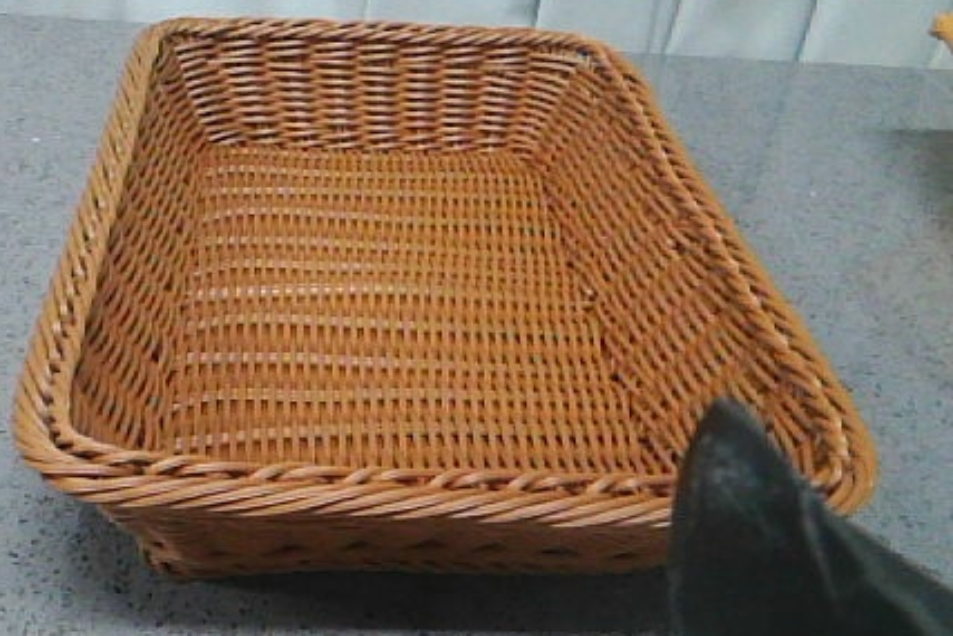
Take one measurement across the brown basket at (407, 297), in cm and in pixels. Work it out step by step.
Physical span ≈ 24.3 cm
Opposite edges: (47, 297), (780, 297)
Span in the image = 780 − 47 = 733 px
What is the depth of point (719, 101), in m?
0.69
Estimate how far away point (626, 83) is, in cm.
51.7
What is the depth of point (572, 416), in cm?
39.9
